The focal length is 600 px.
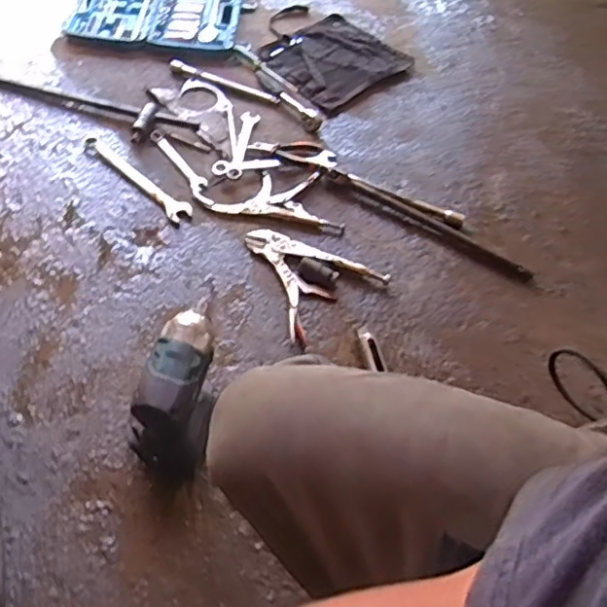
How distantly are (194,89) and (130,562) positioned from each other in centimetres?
85.1

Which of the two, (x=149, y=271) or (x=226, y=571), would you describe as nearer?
(x=226, y=571)

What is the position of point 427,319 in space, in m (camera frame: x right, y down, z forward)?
(0.175, 0.015, 0.977)

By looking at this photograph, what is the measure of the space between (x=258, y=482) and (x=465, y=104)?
1070 millimetres

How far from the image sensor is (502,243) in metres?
1.09

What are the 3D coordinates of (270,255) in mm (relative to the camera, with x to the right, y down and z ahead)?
(-56, -81, 985)

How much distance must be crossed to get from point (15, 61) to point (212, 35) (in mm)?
445

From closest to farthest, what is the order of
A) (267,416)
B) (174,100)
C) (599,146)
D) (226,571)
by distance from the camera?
(267,416), (226,571), (174,100), (599,146)

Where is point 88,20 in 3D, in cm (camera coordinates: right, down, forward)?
(-48.5, -64.4, 122.7)

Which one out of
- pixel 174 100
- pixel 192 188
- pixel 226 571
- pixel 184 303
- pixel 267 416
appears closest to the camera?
pixel 267 416

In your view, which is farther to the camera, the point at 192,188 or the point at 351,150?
the point at 351,150

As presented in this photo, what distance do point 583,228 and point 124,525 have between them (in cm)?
86.0

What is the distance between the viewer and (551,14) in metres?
1.54

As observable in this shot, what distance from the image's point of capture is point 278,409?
0.45m

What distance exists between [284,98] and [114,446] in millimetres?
761

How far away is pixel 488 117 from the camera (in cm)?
127.3

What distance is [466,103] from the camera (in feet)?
4.24

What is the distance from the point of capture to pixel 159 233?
984 mm

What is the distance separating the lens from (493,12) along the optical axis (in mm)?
1509

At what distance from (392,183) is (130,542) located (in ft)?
2.38

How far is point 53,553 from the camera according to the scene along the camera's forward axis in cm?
72.5

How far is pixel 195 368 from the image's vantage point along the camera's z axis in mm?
623
